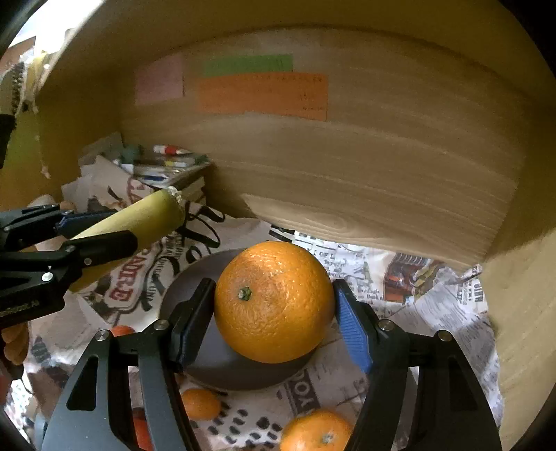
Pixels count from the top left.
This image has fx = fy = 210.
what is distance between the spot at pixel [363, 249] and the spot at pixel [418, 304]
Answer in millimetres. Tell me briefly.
Roughly 128 mm.

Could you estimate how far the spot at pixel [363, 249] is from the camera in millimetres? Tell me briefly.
Around 319 mm.

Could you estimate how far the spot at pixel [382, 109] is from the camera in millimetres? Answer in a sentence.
It's 206 mm away.

